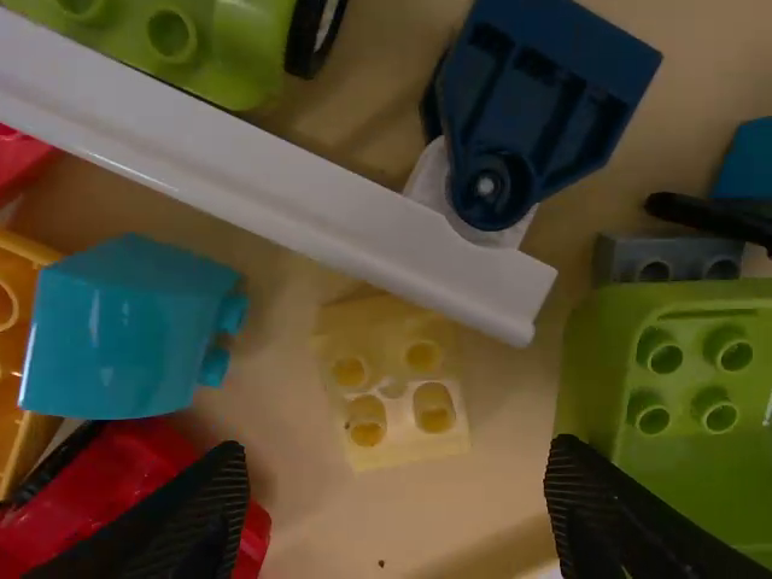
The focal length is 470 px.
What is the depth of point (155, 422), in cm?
12.4
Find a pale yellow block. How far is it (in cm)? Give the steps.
Position in the image: (392, 379)
Opposite edges: (378, 295), (408, 461)
Size in pixels = sqrt((408 - 378)**2 + (461 - 295)**2) = 169 px
Real size ~ 4.5 cm
Distance from the camera = focal length * real size / size in pixels = 470 * 4.5 / 169 = 12.5 cm
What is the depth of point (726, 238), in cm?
10.9
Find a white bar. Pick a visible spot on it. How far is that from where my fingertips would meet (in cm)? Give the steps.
Where the fingertips would meet: pixel (398, 464), depth ~ 9.5 cm
White bar: pixel (276, 217), depth ~ 7.8 cm
Forward = object depth - fingertip depth = 7.8 - 9.5 = -1.7 cm
Right of the fingertips ~ -2.0 cm
Down from the fingertips ~ -4.7 cm
Total distance = sqrt(forward**2 + right**2 + down**2) = sqrt((-1.7)**2 + (-2.0)**2 + (-4.7)**2) = 5.4 cm
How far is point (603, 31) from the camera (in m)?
0.080
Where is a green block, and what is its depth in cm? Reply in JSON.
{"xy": [689, 397], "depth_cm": 8.9}
